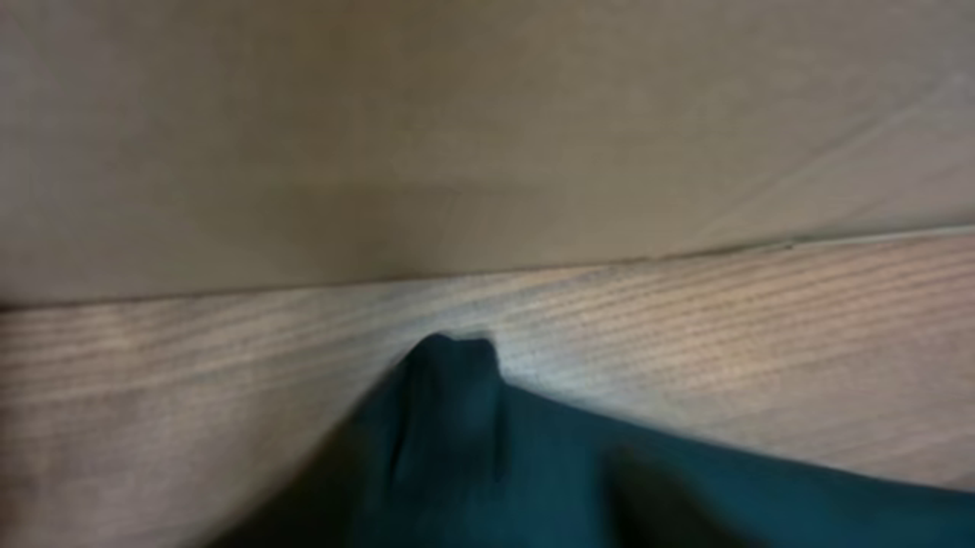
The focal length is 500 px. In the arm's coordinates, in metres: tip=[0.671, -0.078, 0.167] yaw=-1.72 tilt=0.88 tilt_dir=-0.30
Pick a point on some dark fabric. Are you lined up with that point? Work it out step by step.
Dark fabric: at (462, 463)
Where the gripper would land if lowered vertically: (425, 471)
Gap right in the image ≈ 0.017 m
Gap up in the image ≈ 0.004 m
Image right, in the arm's axes = (cos(yaw), sin(yaw)) = (cos(-1.72), sin(-1.72)) = (-0.149, -0.989)
Image up, in the arm's axes = (-sin(yaw), cos(yaw)) = (0.989, -0.149)
Move = gap right × image right + gap up × image up = 0.017 × (-0.149, -0.989) + 0.004 × (0.989, -0.149) = (0.001, -0.017) m
Goal = tip + move = (0.671, -0.078) + (0.001, -0.017) = (0.672, -0.095) m
Distance to move = √(0.001² + (-0.017)²) = 0.017 m
Lined up (within 0.02 m)? 0.017 < 0.02, so yes
